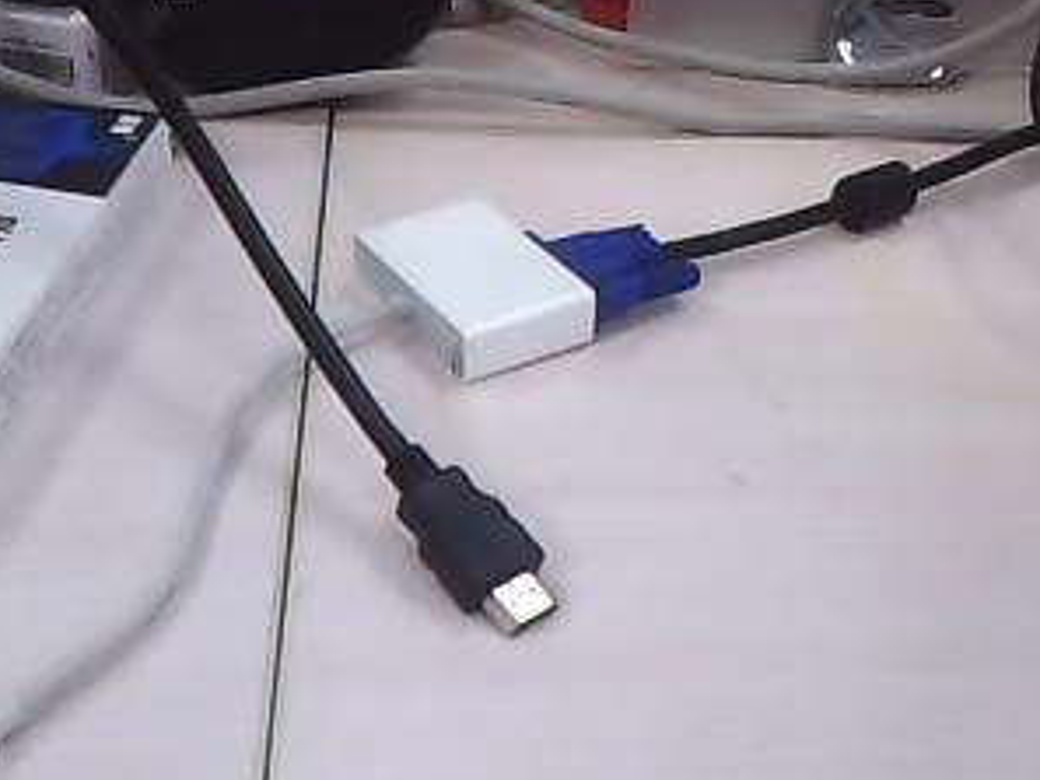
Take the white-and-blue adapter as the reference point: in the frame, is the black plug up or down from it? down
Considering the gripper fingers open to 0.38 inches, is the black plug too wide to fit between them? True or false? true
